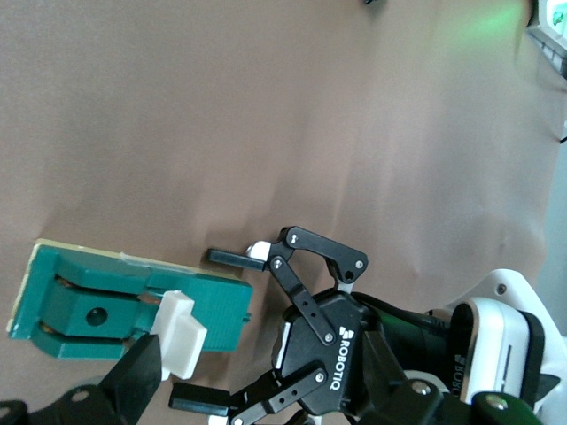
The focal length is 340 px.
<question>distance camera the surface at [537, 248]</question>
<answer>Approximately 54.8 centimeters</answer>
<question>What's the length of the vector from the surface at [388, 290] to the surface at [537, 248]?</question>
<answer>Approximately 36.6 centimeters</answer>
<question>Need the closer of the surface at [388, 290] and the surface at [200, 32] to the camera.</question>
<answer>The surface at [200, 32]</answer>
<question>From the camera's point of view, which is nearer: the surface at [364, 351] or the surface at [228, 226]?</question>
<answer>The surface at [364, 351]</answer>
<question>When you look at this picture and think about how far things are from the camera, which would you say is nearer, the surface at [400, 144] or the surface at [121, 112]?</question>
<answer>The surface at [121, 112]</answer>
